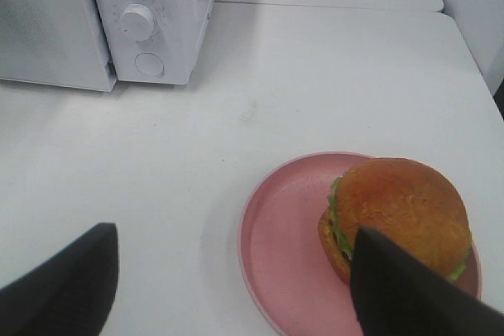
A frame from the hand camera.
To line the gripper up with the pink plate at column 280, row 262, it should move 4.0 cm right and 15.4 cm down.
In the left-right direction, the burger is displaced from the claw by 11.6 cm right.
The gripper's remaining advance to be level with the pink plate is 20.4 cm.
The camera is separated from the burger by 29.4 cm.
